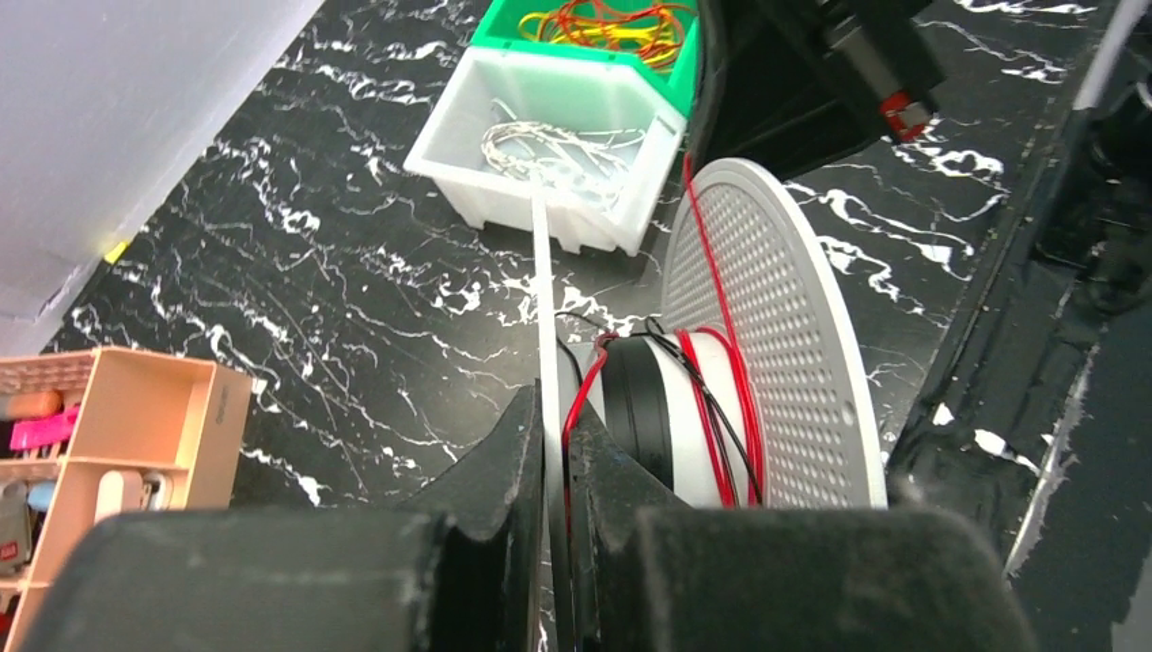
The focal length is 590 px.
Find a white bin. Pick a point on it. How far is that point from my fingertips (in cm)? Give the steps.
Where the fingertips would meet: at (555, 401), depth ≈ 14.9 cm
White bin: at (586, 95), depth ≈ 45.7 cm
Ahead = object depth - fingertip depth = 45.7 - 14.9 = 30.8 cm
Right of the fingertips ≈ 1.9 cm
Down from the fingertips ≈ -20.2 cm
Distance = √(ahead² + right² + down²) = √(30.8² + 1.9² + (-20.2)²) = 36.9 cm
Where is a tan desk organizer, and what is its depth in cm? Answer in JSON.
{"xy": [162, 404], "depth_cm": 47.5}
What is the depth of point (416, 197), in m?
0.53
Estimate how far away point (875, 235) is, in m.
0.42
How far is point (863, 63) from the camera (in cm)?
17.3
